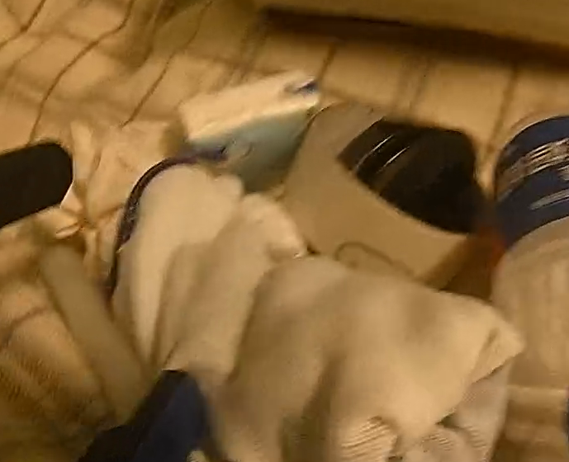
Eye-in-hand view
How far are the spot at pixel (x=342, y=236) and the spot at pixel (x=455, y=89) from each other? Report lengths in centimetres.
9.8 centimetres
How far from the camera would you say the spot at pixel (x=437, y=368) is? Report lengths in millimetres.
108 millimetres, roughly.
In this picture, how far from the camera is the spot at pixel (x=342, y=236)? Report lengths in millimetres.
169 millimetres.
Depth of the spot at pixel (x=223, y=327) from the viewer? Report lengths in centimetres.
14.2 centimetres, roughly.
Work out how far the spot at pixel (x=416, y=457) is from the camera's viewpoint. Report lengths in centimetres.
Around 10.7 centimetres.
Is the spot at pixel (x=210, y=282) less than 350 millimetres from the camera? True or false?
true
